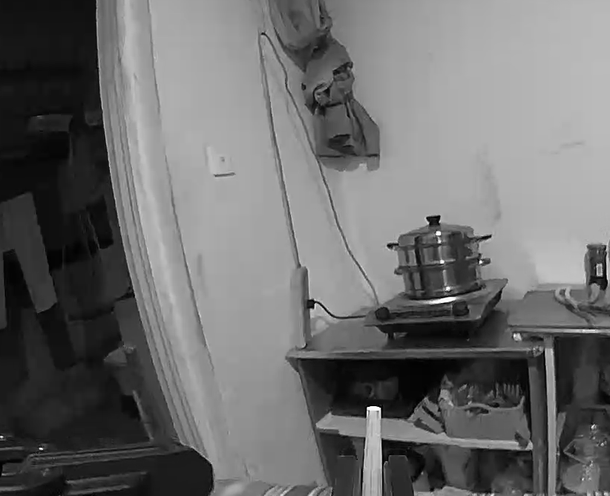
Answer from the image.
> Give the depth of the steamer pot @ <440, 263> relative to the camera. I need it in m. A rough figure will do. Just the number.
1.2
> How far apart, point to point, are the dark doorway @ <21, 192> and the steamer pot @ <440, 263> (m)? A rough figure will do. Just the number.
2.4
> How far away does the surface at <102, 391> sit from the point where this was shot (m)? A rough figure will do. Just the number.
2.6
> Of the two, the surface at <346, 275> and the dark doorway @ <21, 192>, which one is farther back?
dark doorway @ <21, 192>
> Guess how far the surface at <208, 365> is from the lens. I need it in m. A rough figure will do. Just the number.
1.2
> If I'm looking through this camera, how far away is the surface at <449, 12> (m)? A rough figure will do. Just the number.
1.4
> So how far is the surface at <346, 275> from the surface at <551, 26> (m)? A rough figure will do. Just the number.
1.1
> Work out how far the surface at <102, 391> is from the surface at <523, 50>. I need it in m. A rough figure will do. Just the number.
2.9
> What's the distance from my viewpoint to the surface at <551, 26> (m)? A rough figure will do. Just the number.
1.2
